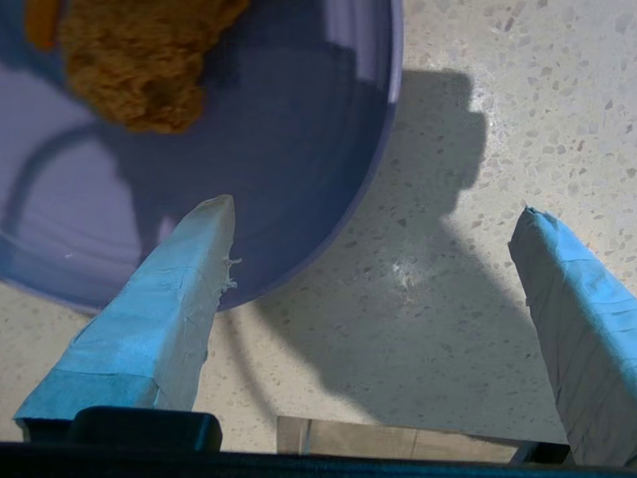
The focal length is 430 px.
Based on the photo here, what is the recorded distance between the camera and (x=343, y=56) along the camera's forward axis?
0.138 metres

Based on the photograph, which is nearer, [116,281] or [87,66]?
[87,66]

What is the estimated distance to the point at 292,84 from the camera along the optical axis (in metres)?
0.145

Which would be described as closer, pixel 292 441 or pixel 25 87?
pixel 25 87

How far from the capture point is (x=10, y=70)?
0.477 ft

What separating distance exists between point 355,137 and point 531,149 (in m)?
0.065

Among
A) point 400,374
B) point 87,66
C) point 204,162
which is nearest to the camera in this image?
point 87,66

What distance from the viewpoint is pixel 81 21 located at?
11.6 centimetres

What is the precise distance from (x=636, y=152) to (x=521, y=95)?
5.0 cm

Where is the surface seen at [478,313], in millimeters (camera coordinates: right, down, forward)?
(71, 33, 187)

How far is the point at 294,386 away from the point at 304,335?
3.2 cm

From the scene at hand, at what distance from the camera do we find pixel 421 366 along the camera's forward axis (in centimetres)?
20.4

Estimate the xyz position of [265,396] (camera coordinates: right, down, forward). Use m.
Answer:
(-0.027, 0.078, 0.214)

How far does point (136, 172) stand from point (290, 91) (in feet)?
0.214

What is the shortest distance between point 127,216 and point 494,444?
0.721ft

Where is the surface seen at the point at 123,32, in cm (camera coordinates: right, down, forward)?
(-5.2, -5.5, 11.6)

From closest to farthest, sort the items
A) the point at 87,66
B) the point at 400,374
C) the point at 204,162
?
1. the point at 87,66
2. the point at 204,162
3. the point at 400,374

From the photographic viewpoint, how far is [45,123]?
0.153 metres

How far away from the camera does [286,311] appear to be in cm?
18.9

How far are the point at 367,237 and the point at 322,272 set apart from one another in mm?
25

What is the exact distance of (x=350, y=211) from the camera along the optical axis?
0.144m

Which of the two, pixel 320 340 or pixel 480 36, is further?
pixel 320 340

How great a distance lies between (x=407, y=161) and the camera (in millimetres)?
156
